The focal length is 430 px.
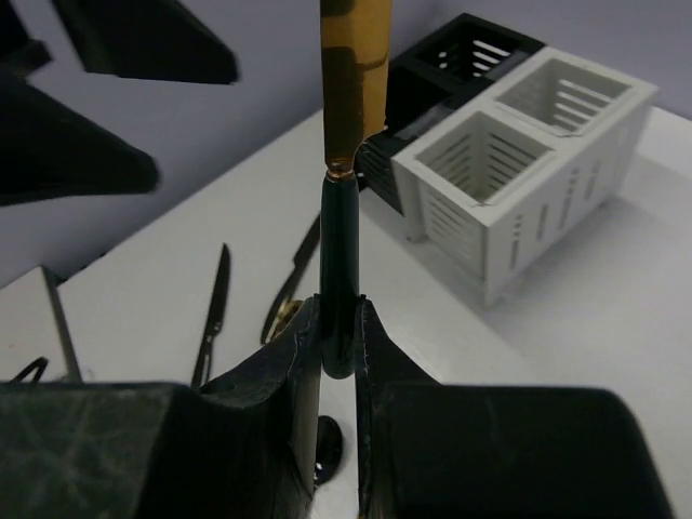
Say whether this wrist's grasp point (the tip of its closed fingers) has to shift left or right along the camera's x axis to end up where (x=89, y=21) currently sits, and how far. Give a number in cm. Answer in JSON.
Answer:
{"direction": "left", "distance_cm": 10.4}

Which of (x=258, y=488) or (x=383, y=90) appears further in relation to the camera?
(x=383, y=90)

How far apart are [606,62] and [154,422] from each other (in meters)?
0.62

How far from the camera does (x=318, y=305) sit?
13.4 cm

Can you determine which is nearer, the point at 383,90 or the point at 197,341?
the point at 383,90

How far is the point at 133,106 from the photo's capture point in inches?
20.39

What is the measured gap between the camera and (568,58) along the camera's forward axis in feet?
1.21

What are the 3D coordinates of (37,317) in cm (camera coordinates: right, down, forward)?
(-39.1, 7.4, 51.7)

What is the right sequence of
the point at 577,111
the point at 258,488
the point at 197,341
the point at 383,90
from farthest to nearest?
the point at 197,341 > the point at 577,111 > the point at 383,90 > the point at 258,488

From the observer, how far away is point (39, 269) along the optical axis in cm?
56.6

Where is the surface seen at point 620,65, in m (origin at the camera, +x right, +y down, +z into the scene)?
(0.312, -0.225, 0.492)

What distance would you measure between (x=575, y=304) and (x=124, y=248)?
541 millimetres

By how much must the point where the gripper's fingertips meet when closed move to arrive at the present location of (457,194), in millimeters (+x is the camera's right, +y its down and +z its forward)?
(82, -65, 165)

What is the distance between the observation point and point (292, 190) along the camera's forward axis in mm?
545

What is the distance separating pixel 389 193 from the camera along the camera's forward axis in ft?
1.48

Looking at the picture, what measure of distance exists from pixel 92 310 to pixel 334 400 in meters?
0.33

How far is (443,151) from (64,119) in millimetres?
300

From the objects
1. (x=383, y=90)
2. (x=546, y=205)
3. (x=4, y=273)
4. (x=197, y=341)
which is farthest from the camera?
(x=4, y=273)

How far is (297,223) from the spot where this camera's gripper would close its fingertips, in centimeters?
37.4

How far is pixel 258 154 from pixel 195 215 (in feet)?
0.41

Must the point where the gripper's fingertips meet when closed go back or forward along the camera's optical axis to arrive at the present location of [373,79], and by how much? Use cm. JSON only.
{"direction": "back", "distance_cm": 4.7}

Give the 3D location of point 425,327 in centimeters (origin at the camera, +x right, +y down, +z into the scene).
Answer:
(6.8, 6.6, 40.4)

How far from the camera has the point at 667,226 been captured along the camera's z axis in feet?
1.32

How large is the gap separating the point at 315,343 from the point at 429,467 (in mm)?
84

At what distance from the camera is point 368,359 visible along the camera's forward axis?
0.297 feet

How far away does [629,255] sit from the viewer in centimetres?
39.5

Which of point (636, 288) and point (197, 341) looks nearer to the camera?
point (636, 288)
